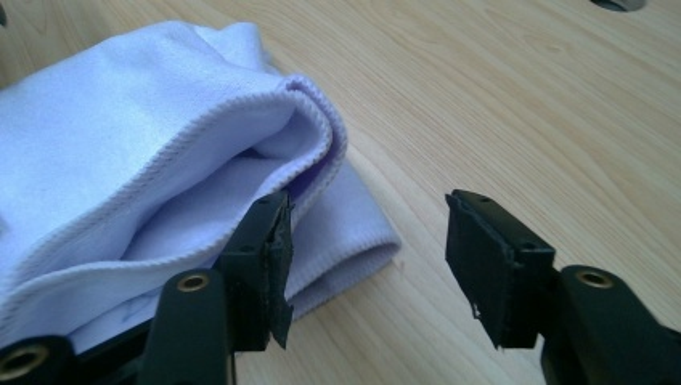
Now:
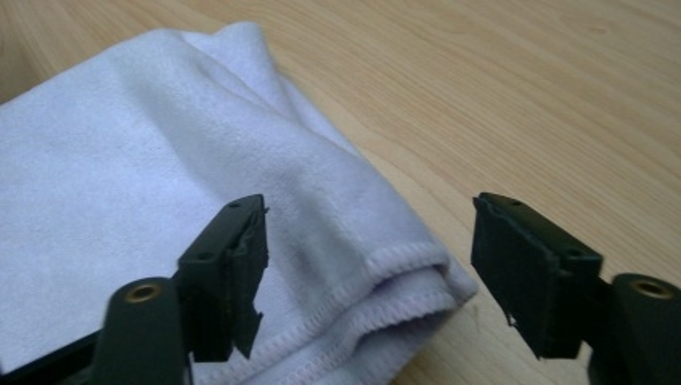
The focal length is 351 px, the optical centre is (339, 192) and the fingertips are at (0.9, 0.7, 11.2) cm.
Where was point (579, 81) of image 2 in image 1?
[526, 91]
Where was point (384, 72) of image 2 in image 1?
[362, 72]
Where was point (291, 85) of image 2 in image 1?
[280, 76]
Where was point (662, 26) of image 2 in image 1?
[609, 50]
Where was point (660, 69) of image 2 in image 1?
[598, 87]
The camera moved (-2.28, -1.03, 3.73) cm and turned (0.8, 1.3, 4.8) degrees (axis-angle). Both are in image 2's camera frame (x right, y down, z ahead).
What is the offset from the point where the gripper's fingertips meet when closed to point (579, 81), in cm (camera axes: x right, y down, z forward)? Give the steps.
Match in image 1: (526, 91)
Lens distortion: small
Corrected for the turn = (526, 91) rotated by (-0.8, -1.3, -4.8) degrees = (506, 83)
Disparity in x = 506 - 579 = -73 px
Pixels from centre = 506 - 339 = 167 px
Depth = (focal length × move right - pixels from centre × move ahead) / disparity = (351 × (-2.28) - 167 × 3.73) / (-73) = (-800.28 - 622.91) / (-73) = -1423.19 / (-73) = 19.5 cm
Right of the camera ≈ 13.5 cm
Down from the camera ≈ -6.3 cm
From the fingertips = (right, down, depth) - fingertips = (13.5, -6.3, 19.5) - (0.9, 0.7, 11.2) = (12.6, -7.0, 8.3) cm
Between the fingers? no
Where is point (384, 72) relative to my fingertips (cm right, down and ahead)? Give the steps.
Match in image 1: (362, 72)
Lens distortion: small
Corrected for the turn = (362, 72) rotated by (-0.8, -1.3, -4.8) degrees = (344, 76)
Disparity in x = 344 - 384 = -40 px
Pixels from centre = 344 - 339 = 5 px
Depth = (focal length × move right - pixels from centre × move ahead) / disparity = (351 × (-2.28) - 5 × 3.73) / (-40) = (-800.28 - 18.65) / (-40) = -818.93 / (-40) = 20.5 cm
Right of the camera = (x - centre x) × depth / focal length = (384 - 339) × 20.5 / 351 = 2.6 cm
Down from the camera = (y - centre y) × depth / focal length = (72 - 192) × 20.5 / 351 = -7.0 cm
From the fingertips = (right, down, depth) - fingertips = (2.6, -7.0, 20.5) - (0.9, 0.7, 11.2) = (1.7, -7.7, 9.3) cm
Between the fingers? no
